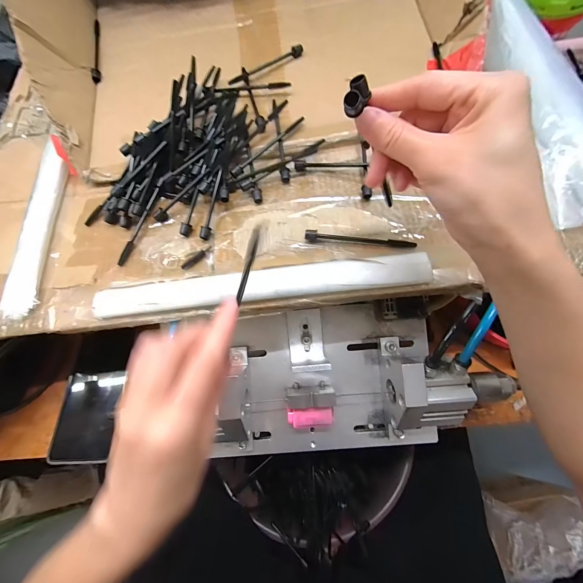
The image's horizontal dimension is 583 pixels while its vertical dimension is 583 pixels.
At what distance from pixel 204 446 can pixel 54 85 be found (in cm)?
41.1

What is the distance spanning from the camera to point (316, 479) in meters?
0.416

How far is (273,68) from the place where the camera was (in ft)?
1.094

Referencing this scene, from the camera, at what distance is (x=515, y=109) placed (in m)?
0.130

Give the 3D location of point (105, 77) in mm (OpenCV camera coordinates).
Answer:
(-235, -271, 352)

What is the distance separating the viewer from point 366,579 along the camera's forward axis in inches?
14.95

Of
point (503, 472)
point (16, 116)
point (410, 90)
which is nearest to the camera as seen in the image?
point (410, 90)

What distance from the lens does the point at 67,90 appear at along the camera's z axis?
0.320m

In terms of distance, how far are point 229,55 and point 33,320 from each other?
1.205 feet

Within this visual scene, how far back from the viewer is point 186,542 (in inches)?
16.85

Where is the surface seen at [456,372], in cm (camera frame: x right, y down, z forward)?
(15.2, 7.5, 25.8)

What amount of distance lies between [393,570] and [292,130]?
576mm

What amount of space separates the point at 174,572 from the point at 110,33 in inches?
29.64

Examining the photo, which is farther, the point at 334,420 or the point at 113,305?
the point at 334,420

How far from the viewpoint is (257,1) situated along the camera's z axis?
14.53 inches

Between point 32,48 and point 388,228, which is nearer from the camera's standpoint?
point 388,228

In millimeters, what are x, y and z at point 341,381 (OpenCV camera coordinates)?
(57, 102, 316)

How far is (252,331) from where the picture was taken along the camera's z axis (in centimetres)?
31.9

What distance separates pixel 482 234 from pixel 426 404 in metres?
0.164

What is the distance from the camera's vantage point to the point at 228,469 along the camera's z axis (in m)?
0.463

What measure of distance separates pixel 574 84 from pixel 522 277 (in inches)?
10.11

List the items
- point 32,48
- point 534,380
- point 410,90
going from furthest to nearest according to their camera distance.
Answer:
1. point 32,48
2. point 534,380
3. point 410,90
